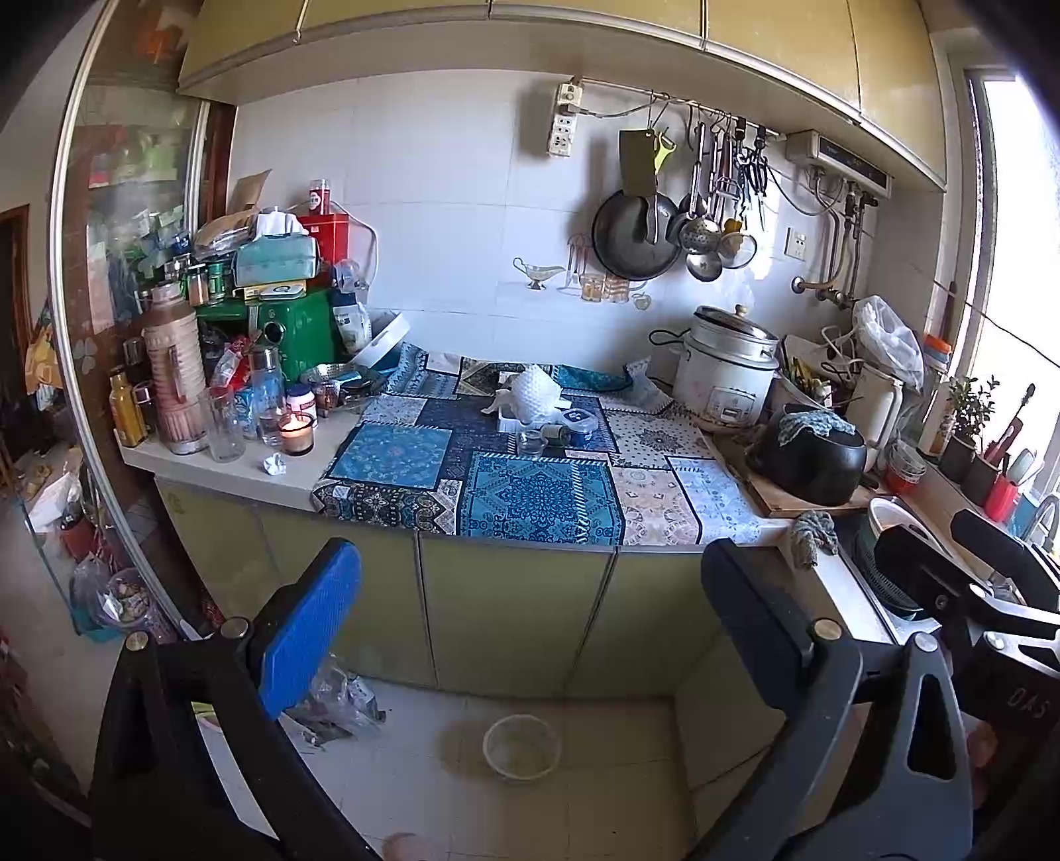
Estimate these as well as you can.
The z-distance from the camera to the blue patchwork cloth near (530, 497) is 24 in.
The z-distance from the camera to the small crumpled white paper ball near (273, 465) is 22 in.
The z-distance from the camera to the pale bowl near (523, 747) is 31 in.
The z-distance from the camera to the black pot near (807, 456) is 24 in.
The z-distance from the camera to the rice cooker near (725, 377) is 32 in.
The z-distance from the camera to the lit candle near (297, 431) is 24 in.
